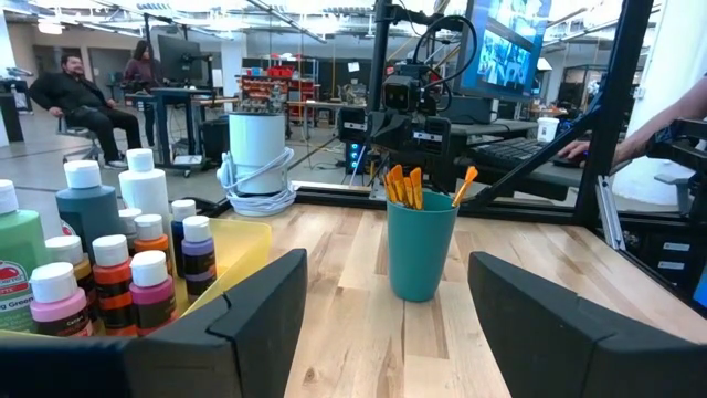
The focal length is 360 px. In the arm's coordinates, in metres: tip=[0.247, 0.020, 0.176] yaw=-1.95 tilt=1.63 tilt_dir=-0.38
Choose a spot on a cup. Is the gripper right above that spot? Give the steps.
Cup: at (420, 249)
Where the gripper would land: below the picture
Offset right in the picture ≈ 0.067 m
Offset up in the picture ≈ 0.283 m
Picture right, in the arm's axes = (cos(yaw), sin(yaw)) = (cos(-1.95), sin(-1.95)) = (-0.370, -0.929)
Picture up, in the arm's axes = (-sin(yaw), cos(yaw)) = (0.929, -0.370)
Move = offset right · picture right + offset up · picture up = 0.067 · (-0.370, -0.929) + 0.283 · (0.929, -0.370) = (0.238, -0.167) m
New position = tip + move = (0.247, 0.020) + (0.238, -0.167) = (0.485, -0.147) m
Distance to move = √(0.238² + (-0.167)²) = 0.291 m
Lined up (within 0.02 m)? 0.291 ≥ 0.02, so no
